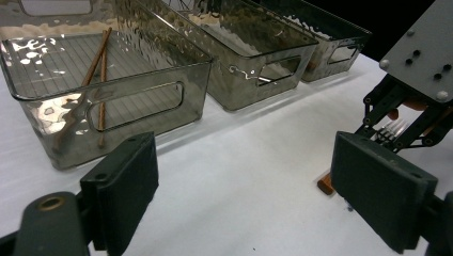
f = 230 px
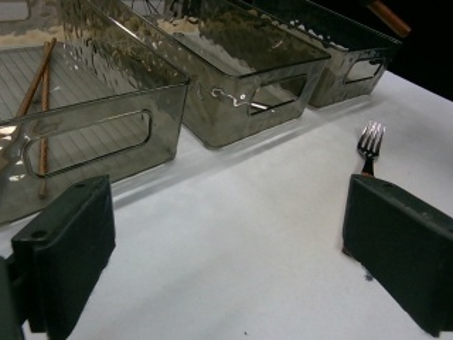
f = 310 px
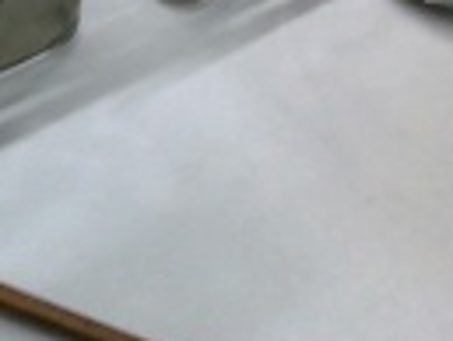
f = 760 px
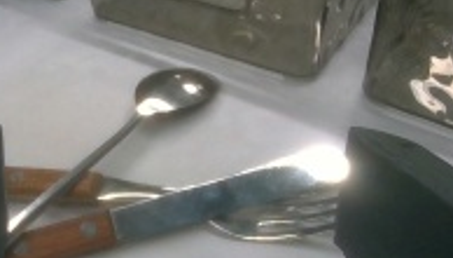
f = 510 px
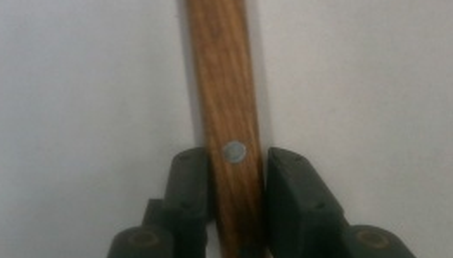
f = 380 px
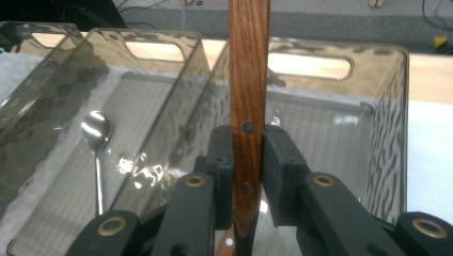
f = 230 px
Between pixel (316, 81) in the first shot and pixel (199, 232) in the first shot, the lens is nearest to pixel (199, 232) in the first shot.
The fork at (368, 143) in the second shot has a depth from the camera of 36.0 cm.
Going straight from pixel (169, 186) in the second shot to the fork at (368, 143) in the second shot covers 24.1 cm.
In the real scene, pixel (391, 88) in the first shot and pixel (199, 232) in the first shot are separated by 23.2 cm, point to point.
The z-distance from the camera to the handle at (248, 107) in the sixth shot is 8.4 cm.
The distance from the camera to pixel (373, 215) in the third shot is 23.9 cm.
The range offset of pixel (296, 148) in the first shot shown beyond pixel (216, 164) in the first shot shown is 4.0 cm.
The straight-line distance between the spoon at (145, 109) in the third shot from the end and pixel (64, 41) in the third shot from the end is 8.9 cm.
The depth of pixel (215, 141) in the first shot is 25.2 cm.
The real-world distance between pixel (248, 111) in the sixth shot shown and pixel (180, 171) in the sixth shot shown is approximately 12.3 cm.
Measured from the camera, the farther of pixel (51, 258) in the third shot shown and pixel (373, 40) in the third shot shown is pixel (373, 40) in the third shot shown.
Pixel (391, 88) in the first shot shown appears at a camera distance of 23.5 cm.
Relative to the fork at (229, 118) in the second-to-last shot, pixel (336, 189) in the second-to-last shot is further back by 2.4 cm.
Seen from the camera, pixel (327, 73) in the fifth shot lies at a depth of 11.3 cm.
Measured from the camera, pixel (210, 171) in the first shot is 22.3 cm away.
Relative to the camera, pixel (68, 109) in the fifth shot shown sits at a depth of 10.8 cm.
